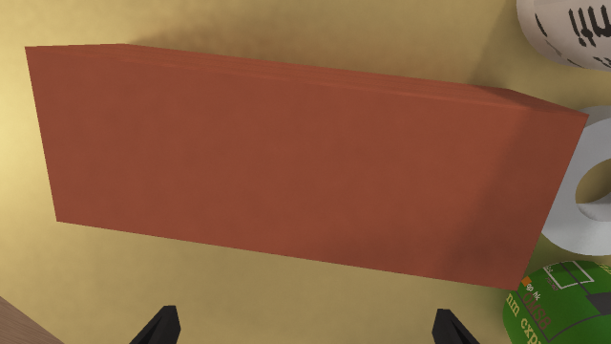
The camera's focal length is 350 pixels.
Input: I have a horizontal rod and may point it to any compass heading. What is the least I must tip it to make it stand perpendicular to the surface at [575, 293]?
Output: 3°
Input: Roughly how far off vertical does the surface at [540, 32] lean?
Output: 1°
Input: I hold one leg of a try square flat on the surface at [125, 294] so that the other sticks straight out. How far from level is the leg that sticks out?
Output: 90°
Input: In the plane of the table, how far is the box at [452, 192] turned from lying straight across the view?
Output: 6°
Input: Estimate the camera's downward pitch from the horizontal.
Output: 68°
